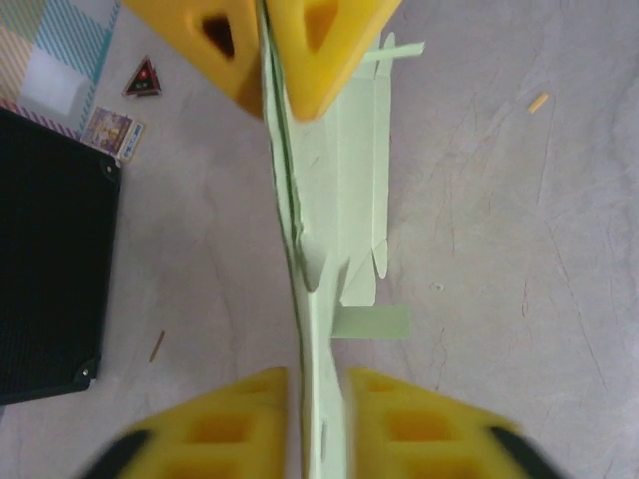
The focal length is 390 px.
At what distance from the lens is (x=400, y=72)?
1.350 ft

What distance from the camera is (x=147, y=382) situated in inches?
18.11

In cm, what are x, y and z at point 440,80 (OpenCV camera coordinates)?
(12.8, -16.2, 39.4)

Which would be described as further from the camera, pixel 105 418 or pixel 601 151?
pixel 105 418

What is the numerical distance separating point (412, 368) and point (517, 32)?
335mm

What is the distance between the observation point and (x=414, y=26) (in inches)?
16.35

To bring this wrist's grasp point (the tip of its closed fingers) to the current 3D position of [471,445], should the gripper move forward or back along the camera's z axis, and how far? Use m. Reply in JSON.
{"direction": "back", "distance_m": 0.034}

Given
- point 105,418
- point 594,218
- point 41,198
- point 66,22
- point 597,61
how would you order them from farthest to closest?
point 66,22 → point 105,418 → point 41,198 → point 597,61 → point 594,218

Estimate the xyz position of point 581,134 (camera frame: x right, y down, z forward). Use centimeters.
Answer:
(23.3, -9.3, 33.7)

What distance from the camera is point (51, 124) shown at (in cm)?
57.2

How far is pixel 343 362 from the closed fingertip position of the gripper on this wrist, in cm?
29.7

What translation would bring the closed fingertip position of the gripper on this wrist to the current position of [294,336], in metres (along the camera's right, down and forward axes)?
(-0.021, 0.063, 0.307)

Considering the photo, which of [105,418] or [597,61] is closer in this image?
[597,61]

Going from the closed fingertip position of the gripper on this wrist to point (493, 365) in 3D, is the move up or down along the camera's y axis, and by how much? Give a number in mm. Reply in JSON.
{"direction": "down", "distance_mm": 71}

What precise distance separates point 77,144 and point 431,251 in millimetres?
425

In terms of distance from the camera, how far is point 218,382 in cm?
42.4

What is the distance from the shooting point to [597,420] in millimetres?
297

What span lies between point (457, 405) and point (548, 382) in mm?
304

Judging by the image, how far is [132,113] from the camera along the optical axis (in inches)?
21.82

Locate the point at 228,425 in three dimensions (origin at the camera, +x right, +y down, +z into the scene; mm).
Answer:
(-16, 34, 72)

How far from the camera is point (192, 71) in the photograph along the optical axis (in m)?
0.53

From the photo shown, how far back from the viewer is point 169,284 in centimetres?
47.4

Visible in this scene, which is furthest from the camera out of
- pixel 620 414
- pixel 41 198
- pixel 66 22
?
pixel 66 22

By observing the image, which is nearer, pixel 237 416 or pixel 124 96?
pixel 237 416

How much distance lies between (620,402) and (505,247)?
14.1 cm

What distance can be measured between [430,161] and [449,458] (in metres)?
0.36

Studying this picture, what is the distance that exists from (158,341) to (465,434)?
1.518 feet
